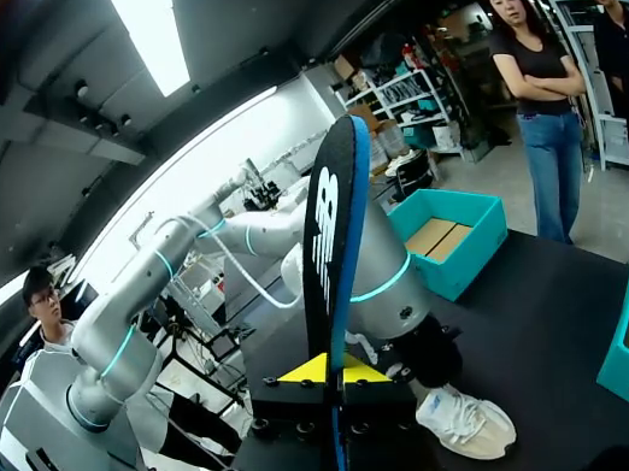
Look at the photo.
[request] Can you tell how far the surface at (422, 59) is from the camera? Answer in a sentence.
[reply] The surface at (422, 59) sits about 2.46 m away.
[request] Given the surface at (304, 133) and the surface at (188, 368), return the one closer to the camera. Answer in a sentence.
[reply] That would be the surface at (188, 368).
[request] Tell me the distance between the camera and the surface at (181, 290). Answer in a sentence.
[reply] The surface at (181, 290) sits about 1.95 m away.
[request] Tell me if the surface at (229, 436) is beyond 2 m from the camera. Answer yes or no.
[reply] no
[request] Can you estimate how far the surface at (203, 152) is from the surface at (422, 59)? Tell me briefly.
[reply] Close to 3.89 m.
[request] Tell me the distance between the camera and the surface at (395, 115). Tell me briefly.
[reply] 3.76 m or so.
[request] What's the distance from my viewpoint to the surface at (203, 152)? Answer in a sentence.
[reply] It's 4.24 m away.
